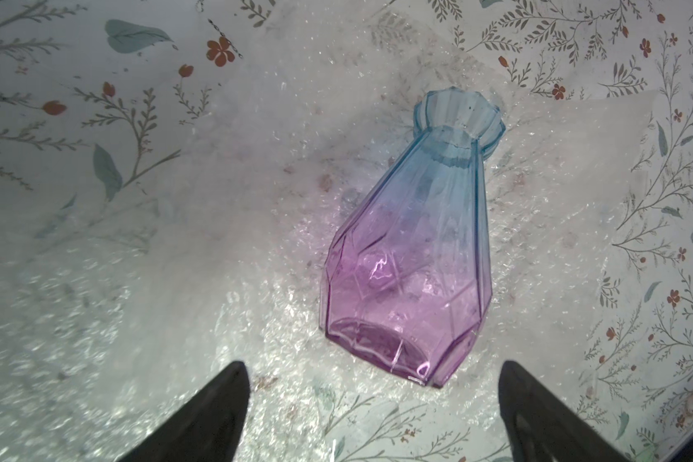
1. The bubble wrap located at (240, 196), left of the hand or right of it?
left
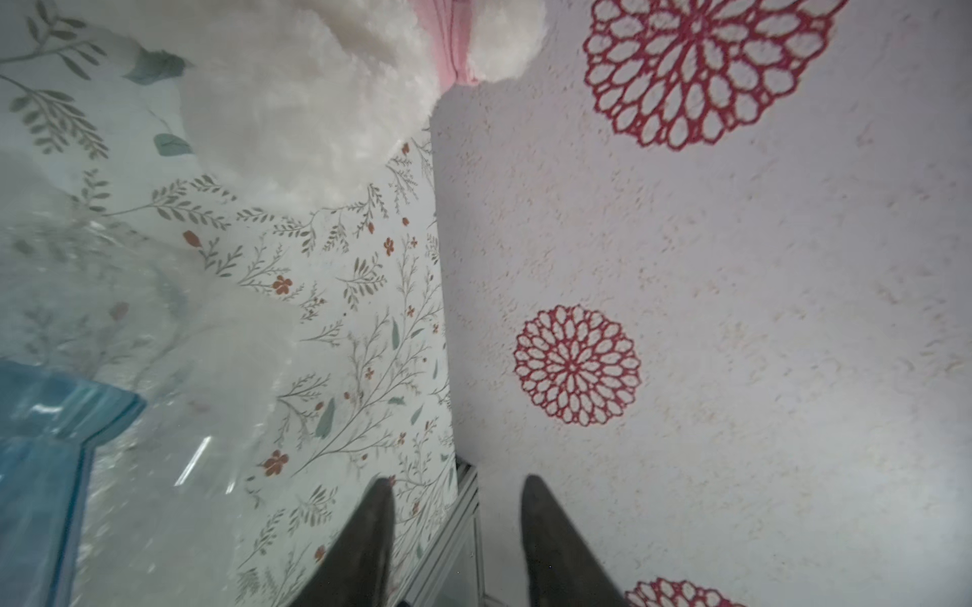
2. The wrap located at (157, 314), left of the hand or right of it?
left
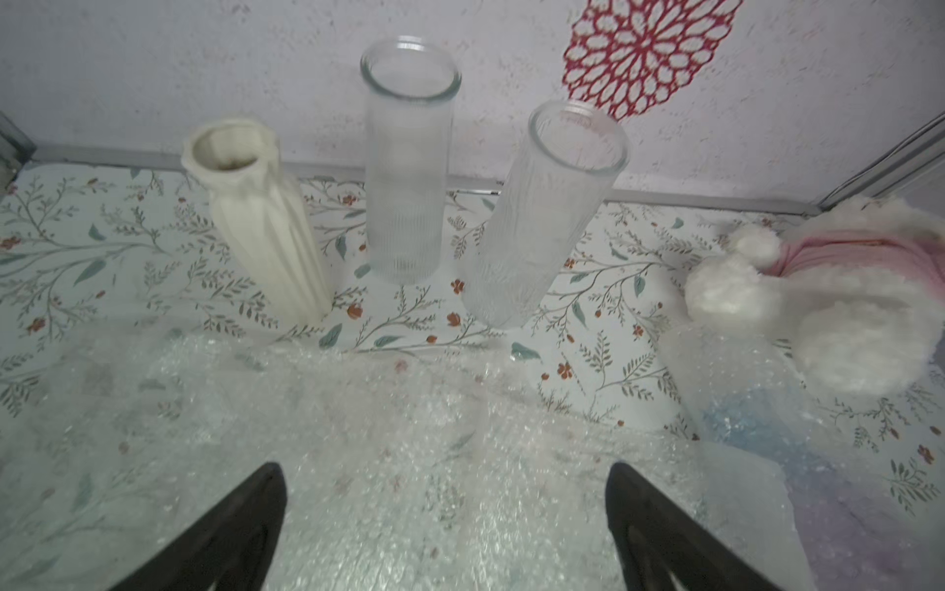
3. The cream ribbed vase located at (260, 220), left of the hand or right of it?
left
